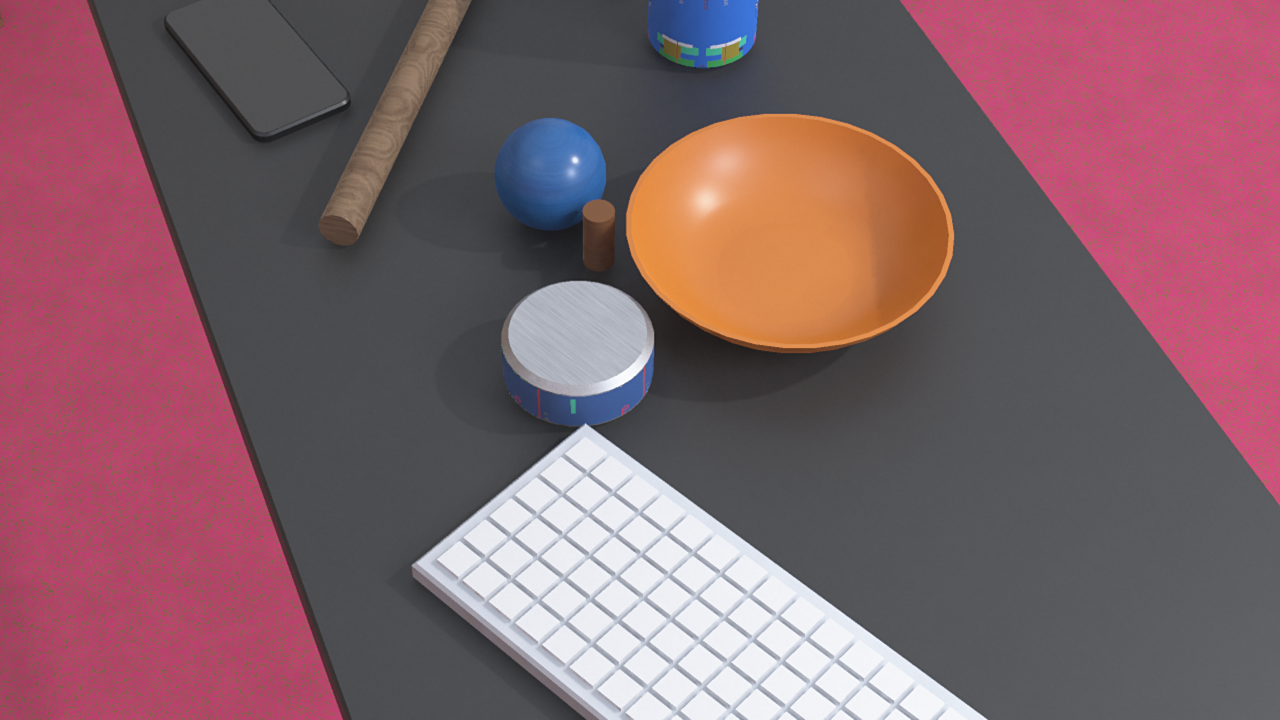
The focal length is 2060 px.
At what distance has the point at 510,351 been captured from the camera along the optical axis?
1.13 metres

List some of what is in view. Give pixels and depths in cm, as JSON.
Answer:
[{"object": "phone", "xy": [257, 65], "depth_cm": 132.3}, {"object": "ball", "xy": [549, 173], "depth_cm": 119.2}]

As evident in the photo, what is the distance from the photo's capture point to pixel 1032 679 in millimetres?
1040

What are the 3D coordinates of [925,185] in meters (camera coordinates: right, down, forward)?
(0.168, -0.103, 1.213)

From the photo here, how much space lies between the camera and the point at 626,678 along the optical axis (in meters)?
1.02

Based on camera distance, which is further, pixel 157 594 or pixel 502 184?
pixel 157 594

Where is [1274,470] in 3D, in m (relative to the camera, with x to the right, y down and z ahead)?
(0.692, 0.120, 2.244)

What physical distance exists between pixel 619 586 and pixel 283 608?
1.12 metres

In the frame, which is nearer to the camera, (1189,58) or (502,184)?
(502,184)

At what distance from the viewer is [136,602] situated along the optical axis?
2.11 metres

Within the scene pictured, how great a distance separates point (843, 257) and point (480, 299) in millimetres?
217

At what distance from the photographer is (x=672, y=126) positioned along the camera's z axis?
1.30m

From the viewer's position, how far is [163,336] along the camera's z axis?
2350 mm

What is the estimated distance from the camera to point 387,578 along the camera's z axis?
107.5cm

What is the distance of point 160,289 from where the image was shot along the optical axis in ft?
7.87

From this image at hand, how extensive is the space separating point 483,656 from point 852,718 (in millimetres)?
189

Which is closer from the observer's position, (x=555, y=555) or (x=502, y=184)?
(x=555, y=555)

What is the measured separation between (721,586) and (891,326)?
185 mm
